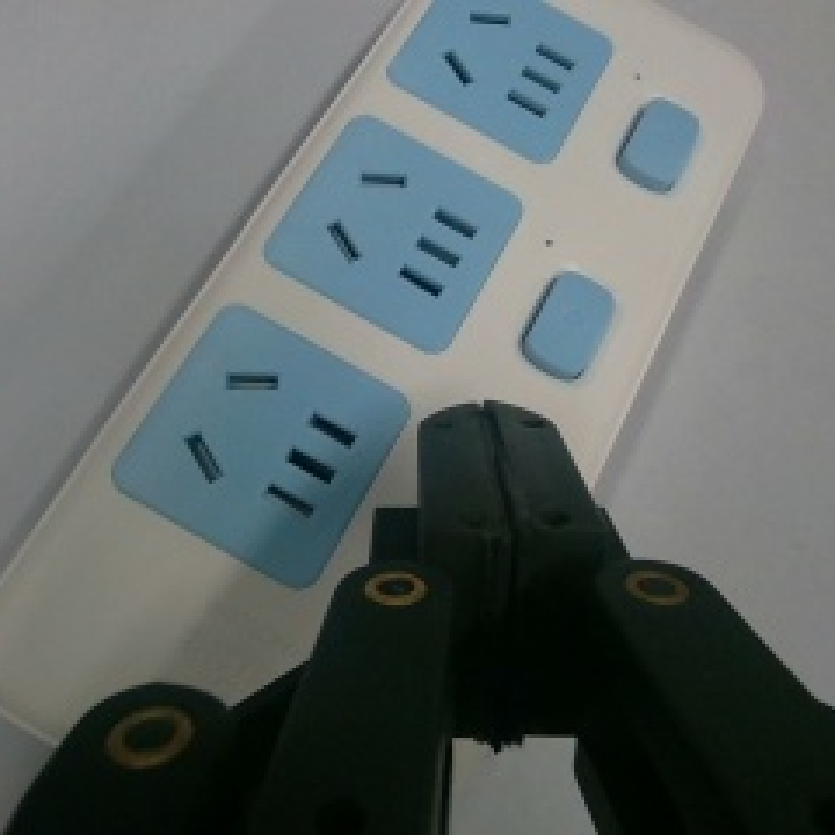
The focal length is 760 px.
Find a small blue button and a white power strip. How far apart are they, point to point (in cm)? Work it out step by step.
Small blue button: pixel (561, 339), depth ≈ 12.7 cm
White power strip: pixel (454, 269), depth ≈ 13.0 cm
Gap in the image plane ≈ 2.2 cm
Depth gap = 13.0 − 12.7 = 0.3 cm
Straight-line distance = √(gap in the image plane² + depth gap²) = √(2.2² + 0.3²) = 2.2 cm
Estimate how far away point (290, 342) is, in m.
0.123
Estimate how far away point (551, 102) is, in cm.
14.1
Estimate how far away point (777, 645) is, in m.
0.150
